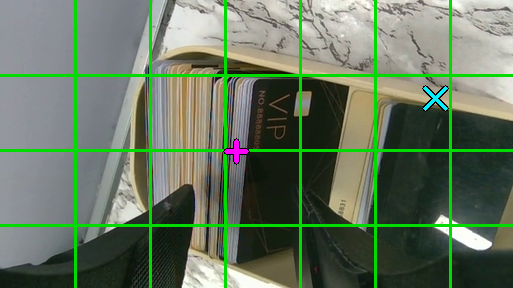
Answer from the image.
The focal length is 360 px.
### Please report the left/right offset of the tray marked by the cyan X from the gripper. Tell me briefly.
0.067 metres to the right, approximately.

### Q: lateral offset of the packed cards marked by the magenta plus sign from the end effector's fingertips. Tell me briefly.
Should be 0.002 metres to the left.

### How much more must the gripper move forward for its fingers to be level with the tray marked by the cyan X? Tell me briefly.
0.008 metres.

